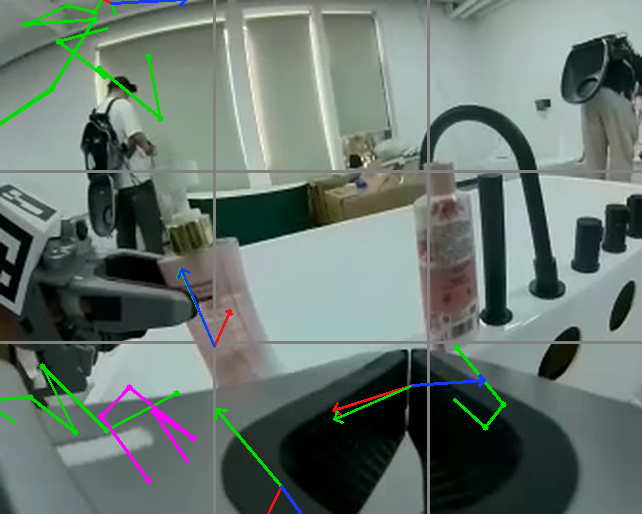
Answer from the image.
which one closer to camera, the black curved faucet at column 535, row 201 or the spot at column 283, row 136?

the black curved faucet at column 535, row 201

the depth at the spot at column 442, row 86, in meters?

2.91 m

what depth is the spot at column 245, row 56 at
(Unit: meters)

2.65 m

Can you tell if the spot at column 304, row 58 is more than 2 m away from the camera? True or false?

true

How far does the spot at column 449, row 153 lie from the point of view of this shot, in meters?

3.17 m

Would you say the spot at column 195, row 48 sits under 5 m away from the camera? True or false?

true

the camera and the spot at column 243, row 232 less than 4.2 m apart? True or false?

true

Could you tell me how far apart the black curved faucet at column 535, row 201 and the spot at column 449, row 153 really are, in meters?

3.41 m

